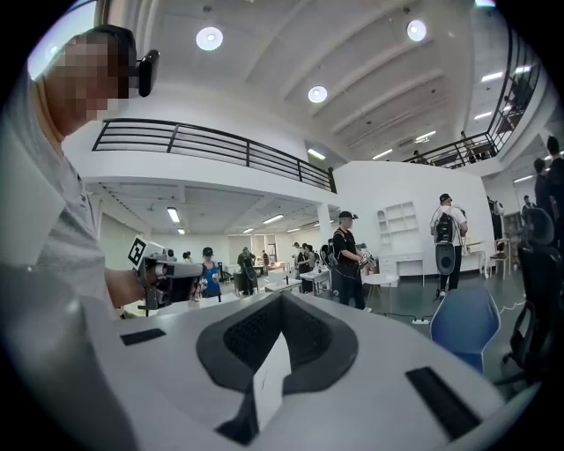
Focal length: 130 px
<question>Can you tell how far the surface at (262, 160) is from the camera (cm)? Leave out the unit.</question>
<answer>289.2</answer>
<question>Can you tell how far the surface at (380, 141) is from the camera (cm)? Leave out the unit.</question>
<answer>526.0</answer>
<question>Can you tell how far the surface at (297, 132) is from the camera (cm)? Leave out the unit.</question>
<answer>379.6</answer>
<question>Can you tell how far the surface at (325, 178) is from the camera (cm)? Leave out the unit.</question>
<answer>437.7</answer>
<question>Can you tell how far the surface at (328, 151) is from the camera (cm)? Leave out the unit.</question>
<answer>494.9</answer>
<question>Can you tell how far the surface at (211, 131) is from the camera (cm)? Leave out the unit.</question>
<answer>214.6</answer>
